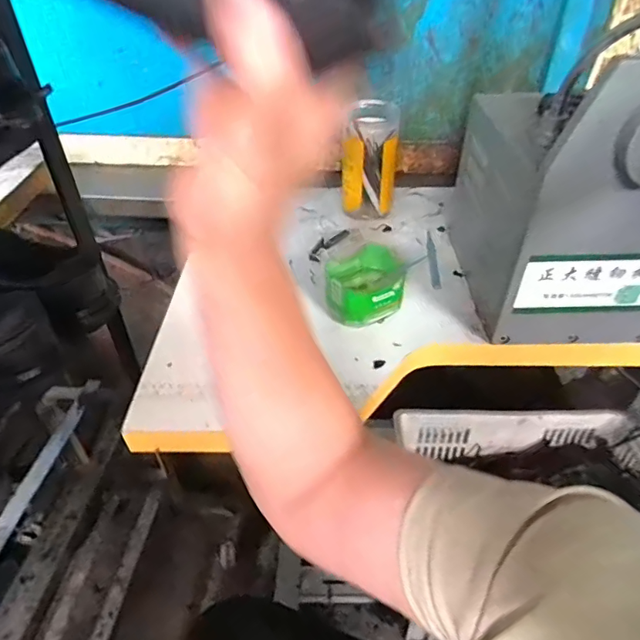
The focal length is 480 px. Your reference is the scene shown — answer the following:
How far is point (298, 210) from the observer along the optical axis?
2.762 ft

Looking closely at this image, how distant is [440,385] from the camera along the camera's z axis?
104.1cm

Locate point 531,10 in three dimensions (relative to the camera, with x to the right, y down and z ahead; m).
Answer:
(0.389, -0.569, 0.874)

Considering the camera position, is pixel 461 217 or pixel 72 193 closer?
pixel 72 193

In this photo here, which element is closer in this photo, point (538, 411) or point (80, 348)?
point (80, 348)

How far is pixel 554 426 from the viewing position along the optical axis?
1.06 metres

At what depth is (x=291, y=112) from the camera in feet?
0.59

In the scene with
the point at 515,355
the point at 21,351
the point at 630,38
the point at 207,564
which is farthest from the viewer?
the point at 207,564

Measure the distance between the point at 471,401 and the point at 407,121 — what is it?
63.3 cm

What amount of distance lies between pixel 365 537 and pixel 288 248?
1.709 ft

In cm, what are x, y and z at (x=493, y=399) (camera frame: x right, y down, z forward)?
(38.2, 17.4, 104.7)

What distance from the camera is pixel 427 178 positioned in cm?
109.6

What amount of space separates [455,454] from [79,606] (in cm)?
92.5

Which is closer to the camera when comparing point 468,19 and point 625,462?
point 468,19

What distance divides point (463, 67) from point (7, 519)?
42.71 inches

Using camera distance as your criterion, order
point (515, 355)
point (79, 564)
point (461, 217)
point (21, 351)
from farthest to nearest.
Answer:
point (79, 564) → point (461, 217) → point (515, 355) → point (21, 351)

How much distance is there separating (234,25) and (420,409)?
1.00m

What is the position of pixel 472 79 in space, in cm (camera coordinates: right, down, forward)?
(30.5, -48.2, 95.0)

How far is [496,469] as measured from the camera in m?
1.10

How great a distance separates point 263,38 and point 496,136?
475 mm

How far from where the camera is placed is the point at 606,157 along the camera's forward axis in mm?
437

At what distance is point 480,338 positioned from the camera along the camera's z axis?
1.941 feet

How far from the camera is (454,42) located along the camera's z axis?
91.6cm
